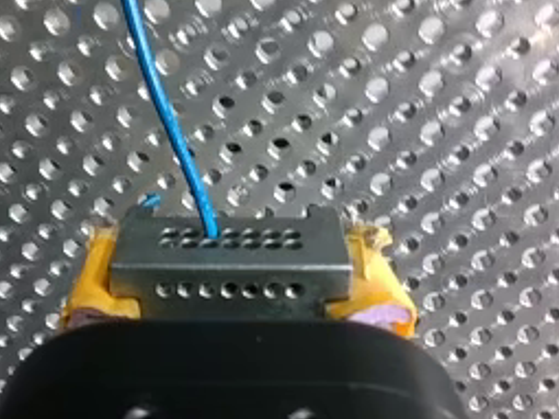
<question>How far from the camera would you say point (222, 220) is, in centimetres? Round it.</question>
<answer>13 centimetres.</answer>
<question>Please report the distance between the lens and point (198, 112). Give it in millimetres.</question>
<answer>262 millimetres.</answer>
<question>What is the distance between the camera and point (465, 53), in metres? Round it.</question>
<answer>0.25 metres.</answer>
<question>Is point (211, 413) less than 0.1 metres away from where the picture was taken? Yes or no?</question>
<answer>Yes.</answer>
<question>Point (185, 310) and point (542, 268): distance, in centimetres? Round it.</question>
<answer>21 centimetres.</answer>
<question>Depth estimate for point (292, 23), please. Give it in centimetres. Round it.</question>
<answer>24 centimetres.</answer>
